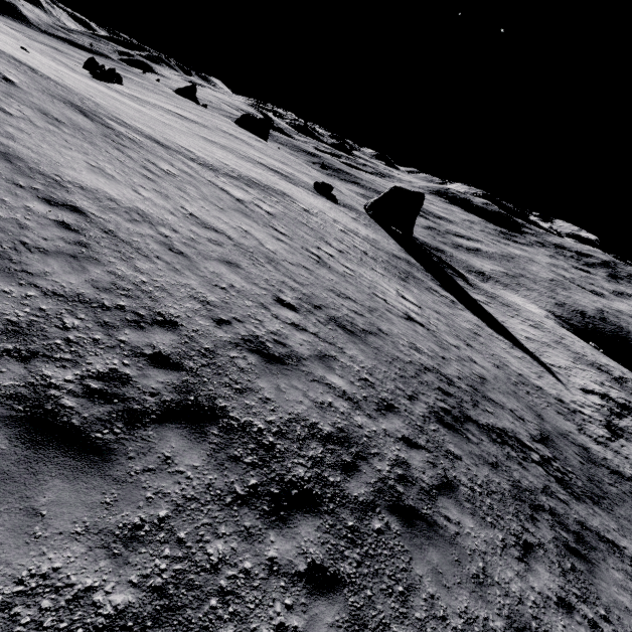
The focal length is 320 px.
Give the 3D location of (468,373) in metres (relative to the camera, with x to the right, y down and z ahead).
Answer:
(6.74, 2.56, 14.27)

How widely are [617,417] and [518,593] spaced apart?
24279mm

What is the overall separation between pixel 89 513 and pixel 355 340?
26.7ft

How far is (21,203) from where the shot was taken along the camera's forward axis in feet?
22.5

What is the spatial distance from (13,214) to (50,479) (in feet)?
18.8

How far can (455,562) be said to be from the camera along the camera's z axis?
19.1 feet

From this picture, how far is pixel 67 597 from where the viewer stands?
303cm

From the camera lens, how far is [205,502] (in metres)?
4.34

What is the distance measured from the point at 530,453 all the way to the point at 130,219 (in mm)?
15032

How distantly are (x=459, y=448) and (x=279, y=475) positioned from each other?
236 inches

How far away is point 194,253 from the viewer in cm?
928

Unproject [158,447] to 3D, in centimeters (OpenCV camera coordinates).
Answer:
(-224, 187, 455)

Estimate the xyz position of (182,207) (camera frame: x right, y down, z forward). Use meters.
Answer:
(-4.74, -3.84, 11.43)

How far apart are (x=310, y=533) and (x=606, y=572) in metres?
9.13

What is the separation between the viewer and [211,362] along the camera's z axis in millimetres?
6333

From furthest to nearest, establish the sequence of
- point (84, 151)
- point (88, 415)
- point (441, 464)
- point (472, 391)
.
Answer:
point (472, 391), point (84, 151), point (441, 464), point (88, 415)

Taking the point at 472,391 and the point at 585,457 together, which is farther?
the point at 585,457

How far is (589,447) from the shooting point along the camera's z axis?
53.6 ft

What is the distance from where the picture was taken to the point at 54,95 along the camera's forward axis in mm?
13782

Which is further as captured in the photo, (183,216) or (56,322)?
(183,216)

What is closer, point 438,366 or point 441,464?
point 441,464

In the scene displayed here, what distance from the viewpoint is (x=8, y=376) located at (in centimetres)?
412

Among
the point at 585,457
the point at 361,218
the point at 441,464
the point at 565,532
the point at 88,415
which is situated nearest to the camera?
the point at 88,415
